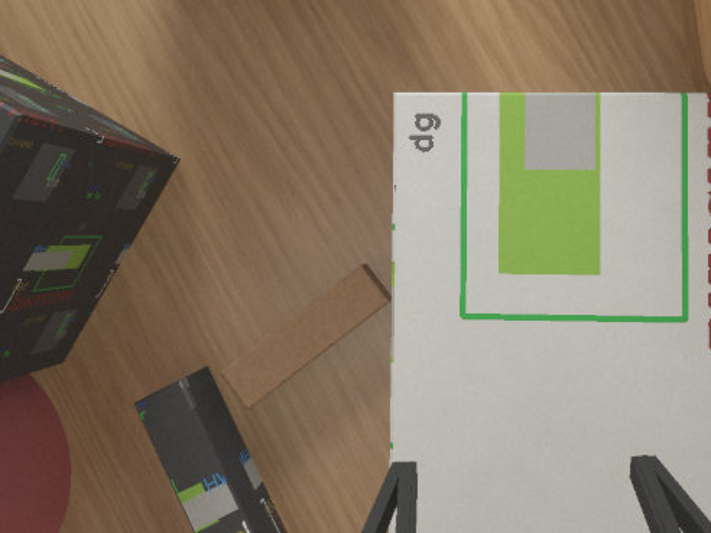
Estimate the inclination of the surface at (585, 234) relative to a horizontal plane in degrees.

0

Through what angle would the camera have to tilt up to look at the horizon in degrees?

82

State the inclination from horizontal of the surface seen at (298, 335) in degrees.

0

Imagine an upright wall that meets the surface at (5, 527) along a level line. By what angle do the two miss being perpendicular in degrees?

87

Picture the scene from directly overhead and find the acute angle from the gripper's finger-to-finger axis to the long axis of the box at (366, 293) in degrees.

36

